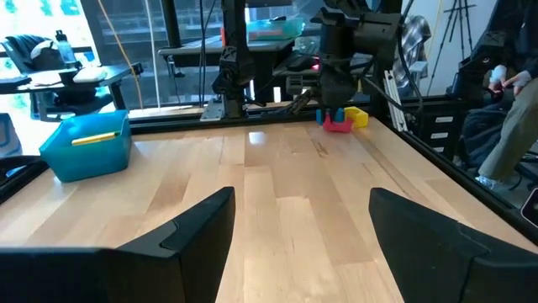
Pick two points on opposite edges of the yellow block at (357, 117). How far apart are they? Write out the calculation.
Real size ≈ 4.8 cm
Endpoints: (345, 117), (367, 117)
Apparent size = 367 − 345 = 22 px
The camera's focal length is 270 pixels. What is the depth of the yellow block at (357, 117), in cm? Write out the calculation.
Distance = focal length × real size ÷ apparent size = 270 × 4.8 ÷ 22 = 58.9 cm
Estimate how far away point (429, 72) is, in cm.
323.1
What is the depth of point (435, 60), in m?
3.17
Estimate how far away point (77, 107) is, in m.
2.49
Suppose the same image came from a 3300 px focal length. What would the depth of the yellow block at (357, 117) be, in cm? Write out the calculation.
Distance = focal length × real size ÷ apparent size = 3300 × 4.8 ÷ 22 = 720.0 cm
